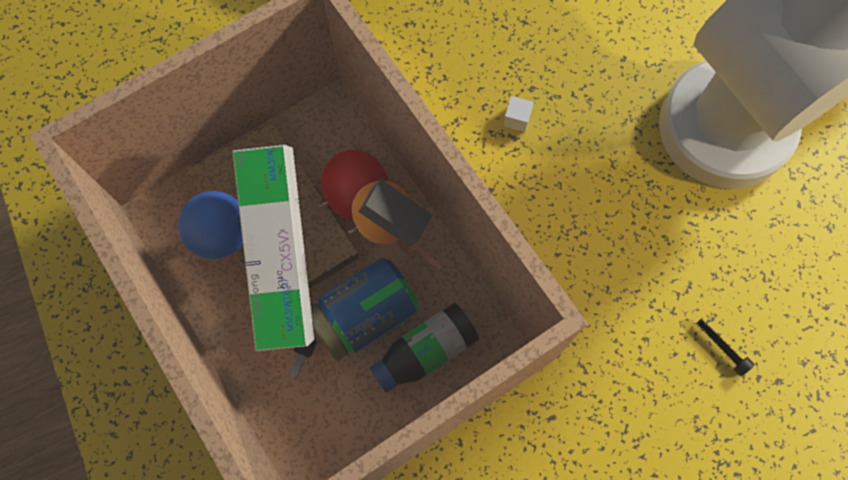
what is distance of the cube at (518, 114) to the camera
858 millimeters
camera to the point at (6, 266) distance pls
1740 millimeters
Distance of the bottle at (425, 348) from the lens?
758 millimeters
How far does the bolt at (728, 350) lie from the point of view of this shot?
790 millimeters
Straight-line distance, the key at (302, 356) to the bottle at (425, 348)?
129 millimeters
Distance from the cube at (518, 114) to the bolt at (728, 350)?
321 millimeters
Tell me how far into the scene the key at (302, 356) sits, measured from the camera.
798 millimeters
